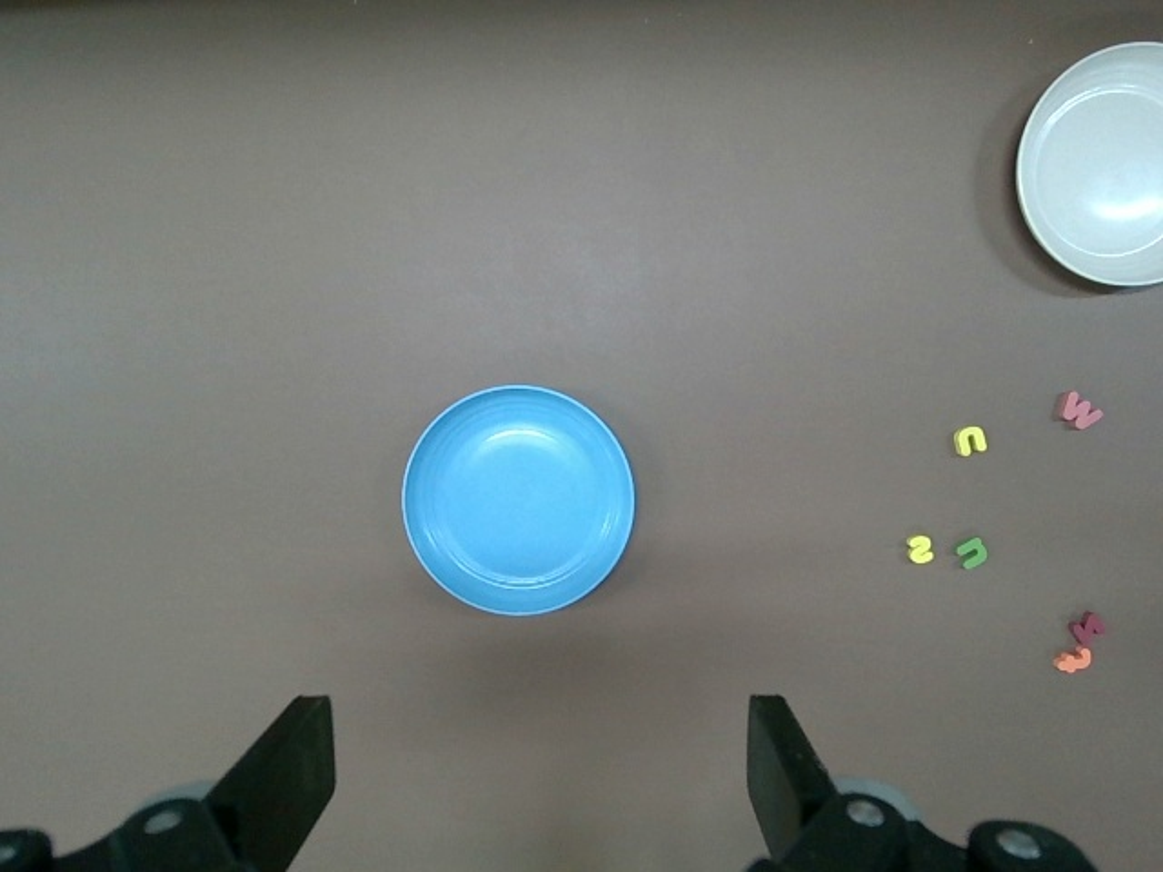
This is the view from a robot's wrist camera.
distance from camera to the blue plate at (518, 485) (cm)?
roughly 61.7 centimetres
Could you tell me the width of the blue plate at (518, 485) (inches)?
roughly 7.7 inches
